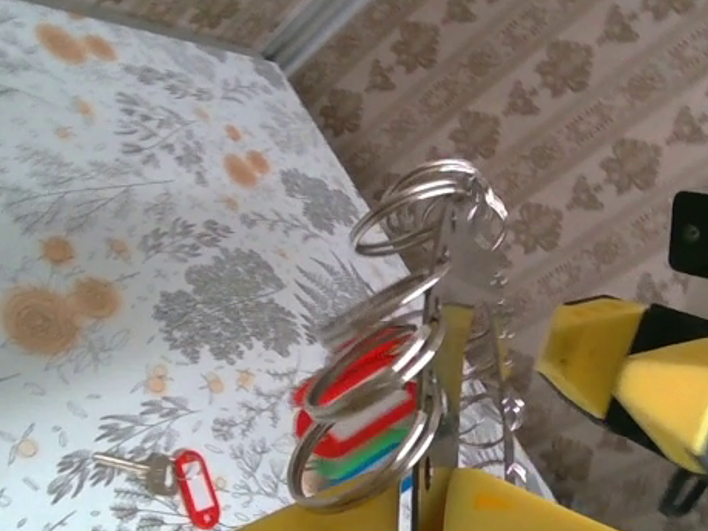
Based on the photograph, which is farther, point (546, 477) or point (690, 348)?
point (546, 477)

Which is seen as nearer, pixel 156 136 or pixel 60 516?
pixel 60 516

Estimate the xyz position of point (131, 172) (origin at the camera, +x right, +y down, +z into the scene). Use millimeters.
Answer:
(-176, -74, 497)

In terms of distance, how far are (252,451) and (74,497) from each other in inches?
5.03

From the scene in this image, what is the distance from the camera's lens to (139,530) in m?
0.341

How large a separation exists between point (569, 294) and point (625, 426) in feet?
1.610

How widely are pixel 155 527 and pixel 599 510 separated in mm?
629

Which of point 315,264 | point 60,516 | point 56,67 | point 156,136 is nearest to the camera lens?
point 60,516

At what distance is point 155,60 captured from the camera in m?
0.609

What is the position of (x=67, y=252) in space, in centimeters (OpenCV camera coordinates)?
(-18.7, -0.8, 41.0)

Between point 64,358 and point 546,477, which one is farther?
point 546,477

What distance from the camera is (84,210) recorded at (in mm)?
439

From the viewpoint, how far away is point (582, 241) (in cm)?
72.3

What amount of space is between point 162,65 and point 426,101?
0.334 meters

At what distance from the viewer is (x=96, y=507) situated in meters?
0.332

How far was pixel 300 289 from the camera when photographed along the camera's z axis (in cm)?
58.0

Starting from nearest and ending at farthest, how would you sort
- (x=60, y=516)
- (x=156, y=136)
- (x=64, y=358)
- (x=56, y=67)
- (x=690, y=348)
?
(x=690, y=348) → (x=60, y=516) → (x=64, y=358) → (x=56, y=67) → (x=156, y=136)

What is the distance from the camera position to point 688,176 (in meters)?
0.658

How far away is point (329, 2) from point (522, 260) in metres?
0.425

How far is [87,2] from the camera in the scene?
0.603m

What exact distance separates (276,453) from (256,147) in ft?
1.143

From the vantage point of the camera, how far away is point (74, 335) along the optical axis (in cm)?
38.0

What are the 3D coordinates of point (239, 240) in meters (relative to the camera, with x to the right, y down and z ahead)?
(-0.101, -0.023, 0.552)
